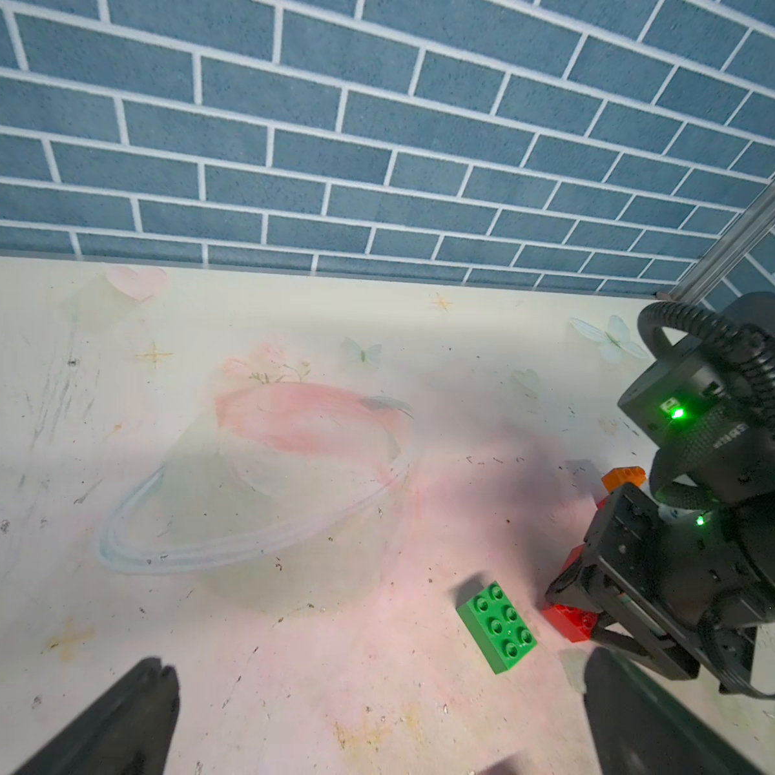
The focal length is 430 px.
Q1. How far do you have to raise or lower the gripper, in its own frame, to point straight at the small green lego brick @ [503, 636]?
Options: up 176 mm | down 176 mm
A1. down 176 mm

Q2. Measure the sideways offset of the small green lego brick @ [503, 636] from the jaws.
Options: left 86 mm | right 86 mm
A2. right 86 mm

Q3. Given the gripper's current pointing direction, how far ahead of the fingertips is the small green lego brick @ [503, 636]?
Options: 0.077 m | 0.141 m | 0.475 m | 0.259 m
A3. 0.141 m

